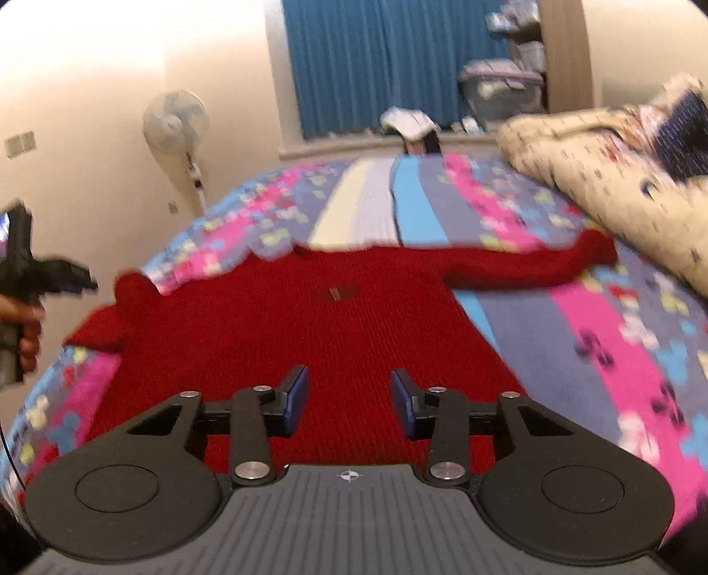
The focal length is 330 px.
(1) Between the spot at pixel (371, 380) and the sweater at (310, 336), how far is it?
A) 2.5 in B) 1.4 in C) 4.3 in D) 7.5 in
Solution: C
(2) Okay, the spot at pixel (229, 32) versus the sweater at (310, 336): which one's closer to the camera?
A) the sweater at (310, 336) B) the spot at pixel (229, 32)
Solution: A
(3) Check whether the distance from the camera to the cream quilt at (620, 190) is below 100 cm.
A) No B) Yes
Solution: B
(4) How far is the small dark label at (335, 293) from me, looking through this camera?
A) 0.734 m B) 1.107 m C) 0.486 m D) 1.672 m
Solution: C
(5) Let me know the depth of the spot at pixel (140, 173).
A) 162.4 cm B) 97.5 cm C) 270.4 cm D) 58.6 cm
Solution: A
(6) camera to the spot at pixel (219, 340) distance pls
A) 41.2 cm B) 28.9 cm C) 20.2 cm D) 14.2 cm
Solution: A
